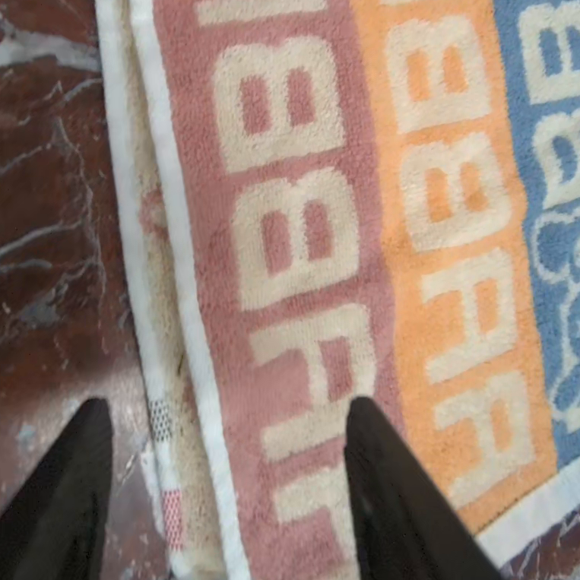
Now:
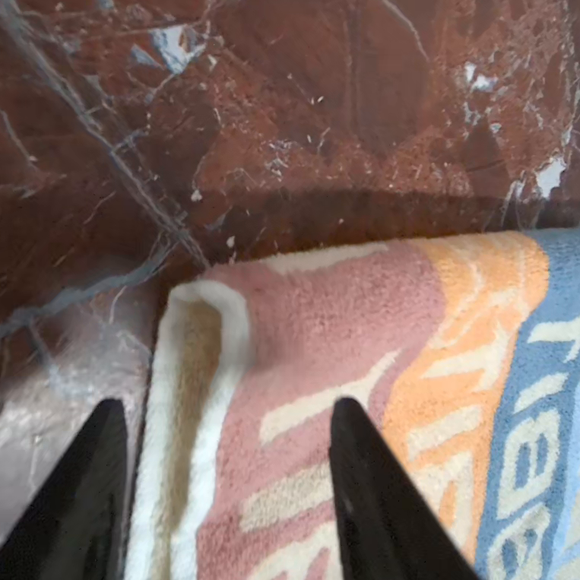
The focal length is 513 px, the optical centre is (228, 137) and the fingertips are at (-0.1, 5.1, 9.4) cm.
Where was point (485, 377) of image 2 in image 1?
out of view
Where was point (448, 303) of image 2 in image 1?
out of view
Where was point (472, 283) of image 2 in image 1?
out of view
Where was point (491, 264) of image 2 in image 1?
out of view
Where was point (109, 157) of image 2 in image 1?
out of view
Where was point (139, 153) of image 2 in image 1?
out of view
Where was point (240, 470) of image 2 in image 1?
out of view
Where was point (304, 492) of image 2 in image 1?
[257, 0]
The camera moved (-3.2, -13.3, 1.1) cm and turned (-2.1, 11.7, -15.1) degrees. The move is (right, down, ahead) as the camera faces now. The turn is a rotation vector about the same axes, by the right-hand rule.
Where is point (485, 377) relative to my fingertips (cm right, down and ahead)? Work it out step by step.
Match in image 1: out of view, so can't triangulate
Depth ≈ 17.7 cm
Right of the camera ≈ 8.9 cm
Down from the camera ≈ 7.8 cm
From the fingertips = (right, down, depth) - fingertips = (8.9, 7.8, 17.7) - (-0.1, 5.1, 9.4) = (9.0, 2.7, 8.3) cm
If I closed now, would that point be between the fingertips? no
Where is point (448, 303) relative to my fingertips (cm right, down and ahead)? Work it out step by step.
Match in image 1: out of view, so can't triangulate
Depth ≈ 14.2 cm
Right of the camera ≈ 6.1 cm
Down from the camera ≈ 4.3 cm
From the fingertips = (right, down, depth) - fingertips = (6.1, 4.3, 14.2) - (-0.1, 5.1, 9.4) = (6.2, -0.8, 4.8) cm
If I closed now, would that point be between the fingertips? no
